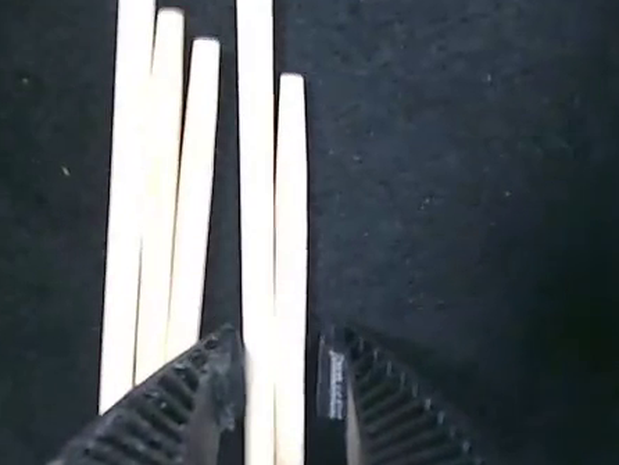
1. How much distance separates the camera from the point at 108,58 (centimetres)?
11.0 centimetres.
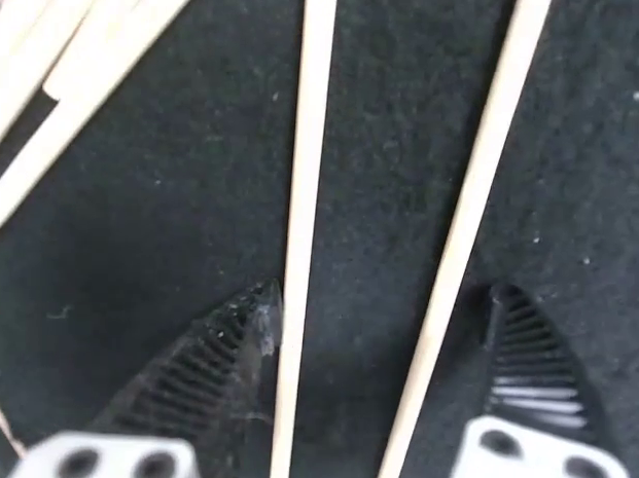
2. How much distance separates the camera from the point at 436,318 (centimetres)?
12.7 centimetres.
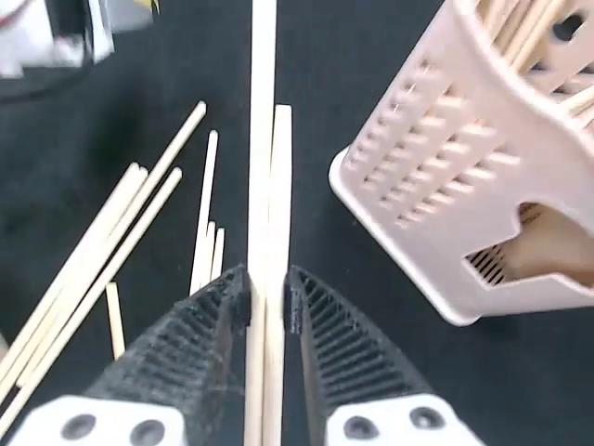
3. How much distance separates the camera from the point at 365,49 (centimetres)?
32.0 centimetres.
